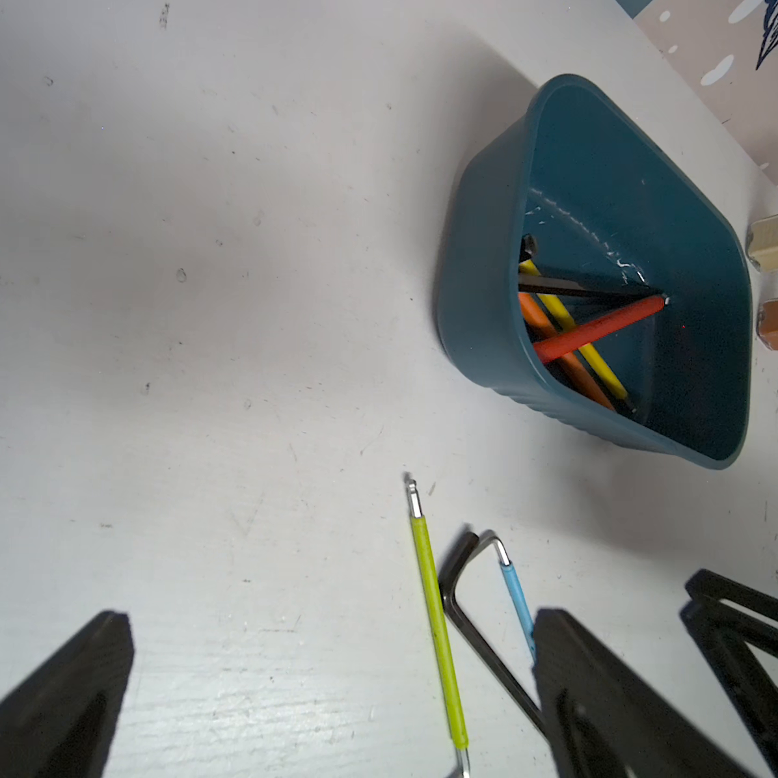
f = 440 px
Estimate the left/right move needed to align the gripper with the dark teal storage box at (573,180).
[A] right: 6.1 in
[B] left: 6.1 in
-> [A]
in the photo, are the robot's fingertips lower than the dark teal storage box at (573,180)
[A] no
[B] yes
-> [B]
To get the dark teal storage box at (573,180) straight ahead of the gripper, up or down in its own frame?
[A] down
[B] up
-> [B]
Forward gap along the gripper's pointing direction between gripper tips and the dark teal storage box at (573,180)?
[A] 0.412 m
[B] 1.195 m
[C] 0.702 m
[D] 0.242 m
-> [D]
